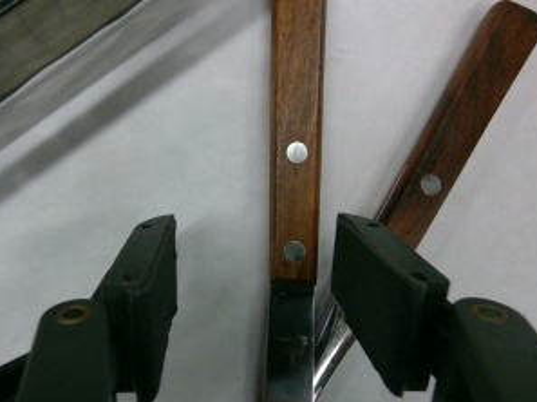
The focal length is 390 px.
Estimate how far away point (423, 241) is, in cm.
12.0
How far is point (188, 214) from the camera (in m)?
0.119
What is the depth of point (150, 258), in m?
0.078
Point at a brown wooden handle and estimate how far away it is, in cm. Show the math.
Location: (512, 24)
Endpoints: (436, 107), (480, 133)
Size in the image = sqrt((480 - 436)^2 + (133 - 107)^2) = 51 px
True size: about 1.4 cm
Distance from the camera = focal length * true size / size in the image = 390 * 1.4 / 51 = 10.7 cm
